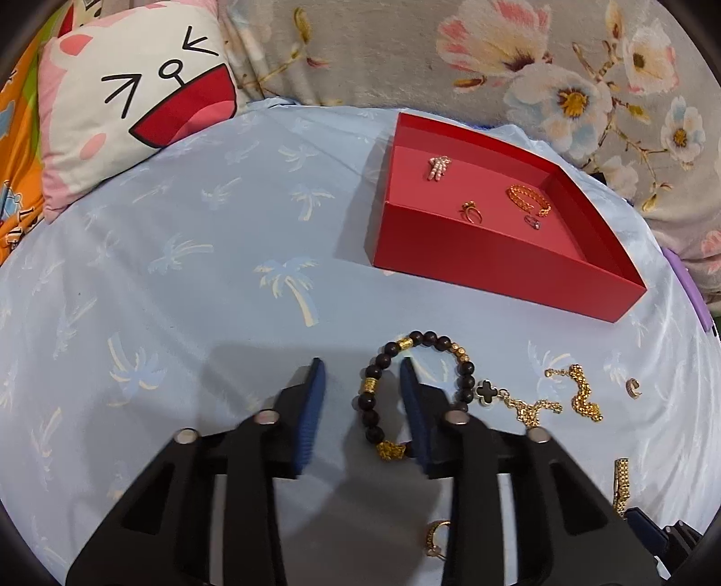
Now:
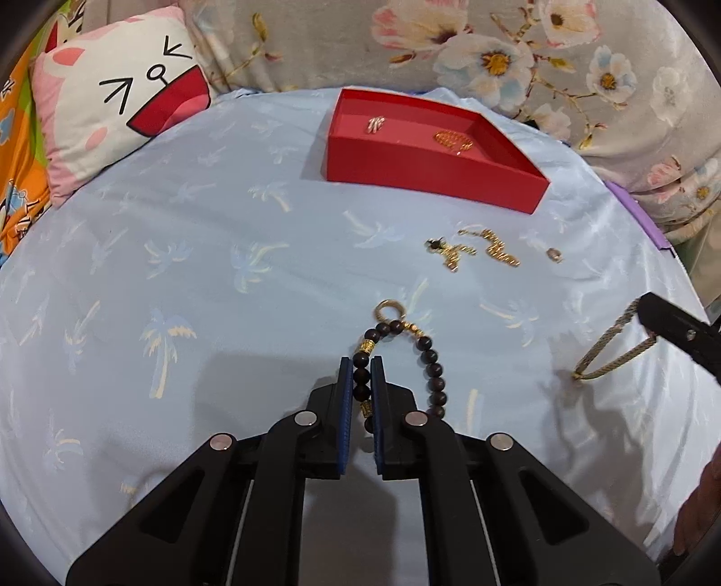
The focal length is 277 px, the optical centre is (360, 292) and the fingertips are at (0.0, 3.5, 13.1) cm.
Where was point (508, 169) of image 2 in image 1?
[603, 272]
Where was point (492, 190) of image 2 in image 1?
[578, 295]
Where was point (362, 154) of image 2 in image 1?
[422, 233]
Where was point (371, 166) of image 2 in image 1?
[432, 251]
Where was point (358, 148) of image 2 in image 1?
[420, 224]
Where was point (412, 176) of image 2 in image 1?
[481, 269]
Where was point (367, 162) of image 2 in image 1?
[427, 244]
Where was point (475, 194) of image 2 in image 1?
[556, 298]
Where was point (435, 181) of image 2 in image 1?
[509, 278]
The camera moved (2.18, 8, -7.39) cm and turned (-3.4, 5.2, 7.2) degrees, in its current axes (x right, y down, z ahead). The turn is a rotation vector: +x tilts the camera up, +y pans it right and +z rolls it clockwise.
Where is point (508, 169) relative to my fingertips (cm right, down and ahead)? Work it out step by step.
Same point in image 1: (603, 272)
Lens distortion: too large to triangulate
Estimated depth: about 23.0 cm
Right of the camera: about 14.8 cm
Down from the camera: about -12.4 cm
Offset = (right, down, depth) - fingertips = (14.8, -12.4, 23.0) - (0.0, 3.5, 13.1) = (14.8, -15.9, 9.9) cm
Would closing now pinch that exact spot? no
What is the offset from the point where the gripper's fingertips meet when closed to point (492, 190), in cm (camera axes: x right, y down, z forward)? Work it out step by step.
Same point in image 1: (578, 295)
Lens distortion: too large to triangulate
Estimated depth: about 25.3 cm
Right of the camera: about 13.8 cm
Down from the camera: about -10.6 cm
Offset = (right, down, depth) - fingertips = (13.8, -10.6, 25.3) - (0.0, 3.5, 13.1) = (13.8, -14.1, 12.2) cm
Would closing now pinch that exact spot? no
